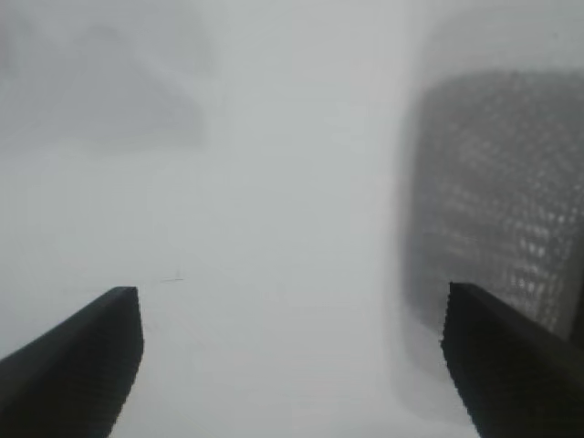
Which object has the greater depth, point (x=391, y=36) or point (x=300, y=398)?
point (x=300, y=398)
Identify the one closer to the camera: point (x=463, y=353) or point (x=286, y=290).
point (x=463, y=353)
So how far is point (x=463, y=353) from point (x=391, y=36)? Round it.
roughly 6 in
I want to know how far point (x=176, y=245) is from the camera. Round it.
roughly 9 in
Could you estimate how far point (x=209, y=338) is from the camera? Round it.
roughly 10 in
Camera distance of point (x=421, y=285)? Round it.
roughly 10 in
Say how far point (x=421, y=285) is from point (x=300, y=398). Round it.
roughly 4 in
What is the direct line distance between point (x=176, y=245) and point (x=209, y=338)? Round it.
roughly 2 in
